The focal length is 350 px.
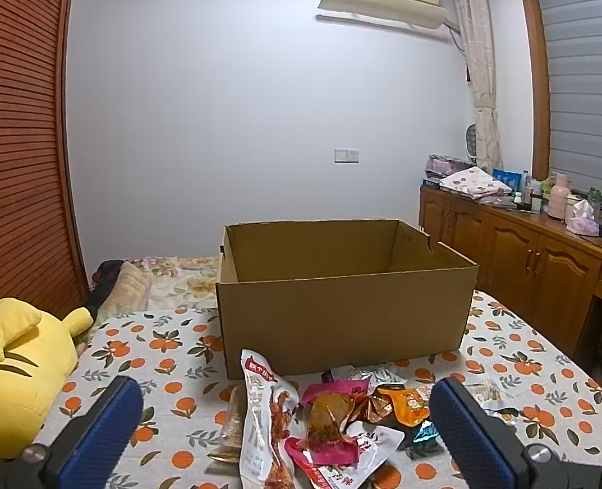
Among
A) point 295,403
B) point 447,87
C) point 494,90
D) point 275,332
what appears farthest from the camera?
point 447,87

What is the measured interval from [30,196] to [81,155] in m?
1.292

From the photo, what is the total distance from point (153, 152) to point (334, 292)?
202.9 cm

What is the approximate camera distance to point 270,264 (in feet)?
1.886

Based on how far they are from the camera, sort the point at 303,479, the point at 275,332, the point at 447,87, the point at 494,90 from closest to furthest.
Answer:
the point at 303,479 → the point at 275,332 → the point at 494,90 → the point at 447,87

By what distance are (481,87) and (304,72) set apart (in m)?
1.187

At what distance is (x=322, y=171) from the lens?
2285 mm

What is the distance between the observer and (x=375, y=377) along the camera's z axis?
1.142 ft

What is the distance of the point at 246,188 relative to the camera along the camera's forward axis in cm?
221.2

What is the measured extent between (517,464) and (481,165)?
2370mm

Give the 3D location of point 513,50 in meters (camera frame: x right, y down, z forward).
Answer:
(1.401, -1.328, 1.699)

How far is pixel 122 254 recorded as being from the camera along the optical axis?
2149 millimetres

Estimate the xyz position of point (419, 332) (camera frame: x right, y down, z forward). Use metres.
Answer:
(0.146, 0.104, 0.393)

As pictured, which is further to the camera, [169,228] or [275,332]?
[169,228]

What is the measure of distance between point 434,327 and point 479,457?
35.0 centimetres

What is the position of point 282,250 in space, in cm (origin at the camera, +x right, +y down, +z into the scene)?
(-3.1, 1.0, 57.3)

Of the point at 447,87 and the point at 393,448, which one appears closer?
the point at 393,448

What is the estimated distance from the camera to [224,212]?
2.230 m

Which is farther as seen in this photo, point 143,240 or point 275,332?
point 143,240

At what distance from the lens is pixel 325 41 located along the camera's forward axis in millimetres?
2024

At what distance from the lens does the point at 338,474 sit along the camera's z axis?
23.8 centimetres

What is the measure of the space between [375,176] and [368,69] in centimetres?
76.5

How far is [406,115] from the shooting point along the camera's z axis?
2.277 metres
